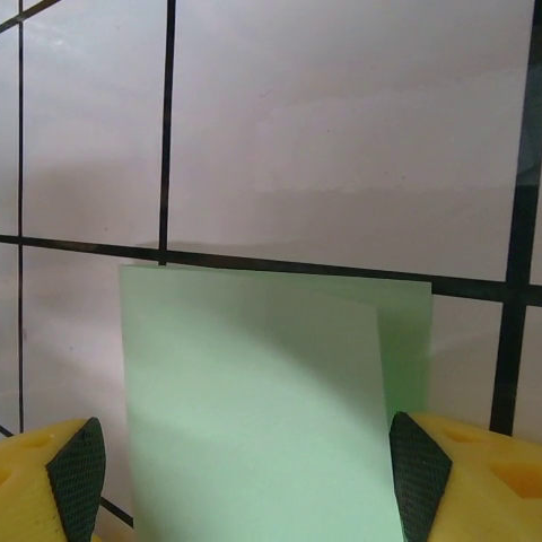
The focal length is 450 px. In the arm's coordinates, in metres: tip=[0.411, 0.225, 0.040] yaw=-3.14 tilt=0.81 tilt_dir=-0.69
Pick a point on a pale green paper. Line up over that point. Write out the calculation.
Pale green paper: at (258, 434)
Going straight down, the gripper lands at: (312, 410)
Error right in the picture ≈ -0.018 m
Error up in the picture ≈ -0.010 m
Picture right, in the arm's axes = (cos(yaw), sin(yaw)) = (cos(-3.14), sin(-3.14)) = (-1.000, -0.002)
Picture up, in the arm's axes = (-sin(yaw), cos(yaw)) = (0.002, -1.000)
Move = error right × picture right + error up × picture up = -0.018 × (-1.000, -0.002) + (-0.010) × (0.002, -1.000) = (0.018, 0.010) m
Goal = tip + move = (0.411, 0.225) + (0.018, 0.010) = (0.429, 0.235) m
Distance to move = √(0.018² + 0.010²) = 0.021 m
Lined up before moving (within 0.02 m)? 0.021 ≥ 0.02, so no
